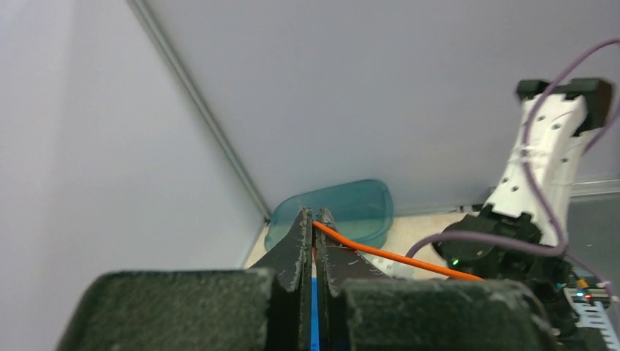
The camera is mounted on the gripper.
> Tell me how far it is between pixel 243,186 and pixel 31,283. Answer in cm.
61
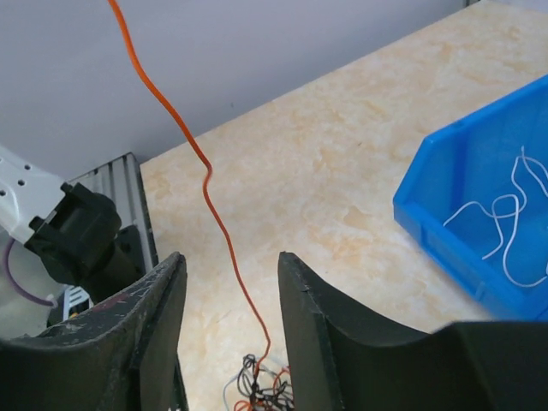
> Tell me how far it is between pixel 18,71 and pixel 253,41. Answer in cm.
38
